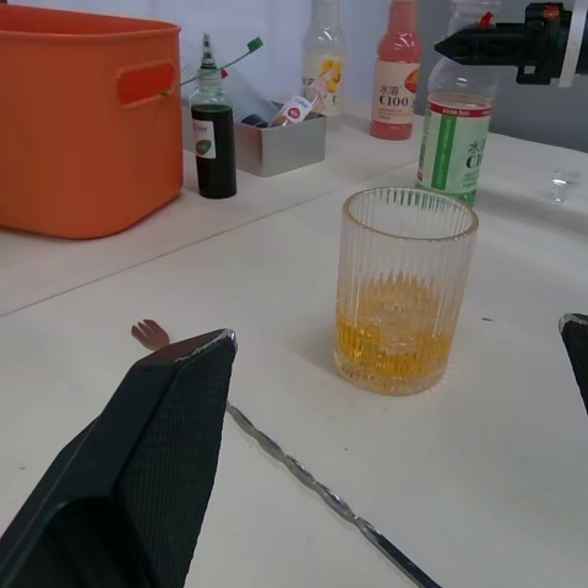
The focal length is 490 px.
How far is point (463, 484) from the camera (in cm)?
21.5
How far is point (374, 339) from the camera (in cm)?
24.9
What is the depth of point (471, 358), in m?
0.295
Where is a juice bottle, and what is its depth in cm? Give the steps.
Position in the image: (397, 74)
Edges: (377, 67), (418, 72)
Span in pixels = √((418 - 377)² + (72 - 67)²) = 41 px
True span ≈ 5.8 cm
Depth = focal length × true span / span in pixels = 490 × 5.8 / 41 = 69.3 cm
